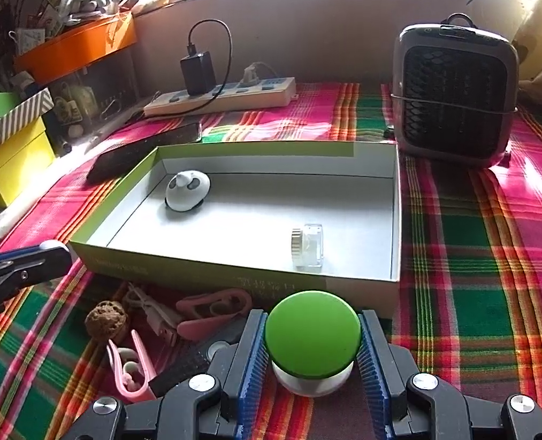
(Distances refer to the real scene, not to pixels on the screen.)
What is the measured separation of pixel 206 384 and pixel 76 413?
15.0 cm

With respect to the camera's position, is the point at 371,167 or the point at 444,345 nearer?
the point at 444,345

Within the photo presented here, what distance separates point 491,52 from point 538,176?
0.467ft

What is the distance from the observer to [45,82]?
1.661 feet

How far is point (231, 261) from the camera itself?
229 mm

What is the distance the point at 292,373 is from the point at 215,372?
2.6cm

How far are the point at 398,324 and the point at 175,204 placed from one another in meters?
0.21

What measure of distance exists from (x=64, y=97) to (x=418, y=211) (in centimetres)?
66.8

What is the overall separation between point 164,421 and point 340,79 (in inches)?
23.50

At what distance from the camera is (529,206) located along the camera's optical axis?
22.0cm

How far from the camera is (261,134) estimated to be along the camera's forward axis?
38.5 cm

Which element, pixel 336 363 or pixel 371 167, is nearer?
pixel 336 363

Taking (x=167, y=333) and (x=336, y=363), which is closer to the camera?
(x=336, y=363)

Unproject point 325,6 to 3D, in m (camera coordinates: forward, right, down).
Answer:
(0.485, 0.083, -0.378)

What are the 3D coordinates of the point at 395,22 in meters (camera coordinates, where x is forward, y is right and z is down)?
(0.461, 0.201, -0.345)

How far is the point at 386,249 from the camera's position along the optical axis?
21.2cm

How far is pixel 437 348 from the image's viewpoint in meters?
0.15

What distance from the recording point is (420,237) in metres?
0.22

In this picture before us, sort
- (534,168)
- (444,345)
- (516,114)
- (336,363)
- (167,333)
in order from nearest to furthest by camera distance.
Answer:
(336,363) → (444,345) → (167,333) → (534,168) → (516,114)

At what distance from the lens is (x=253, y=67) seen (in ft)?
1.60

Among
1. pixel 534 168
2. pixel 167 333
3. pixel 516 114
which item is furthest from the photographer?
pixel 516 114

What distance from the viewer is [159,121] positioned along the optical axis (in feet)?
1.69

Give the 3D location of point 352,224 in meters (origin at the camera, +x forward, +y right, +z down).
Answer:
(0.237, 0.060, 0.003)
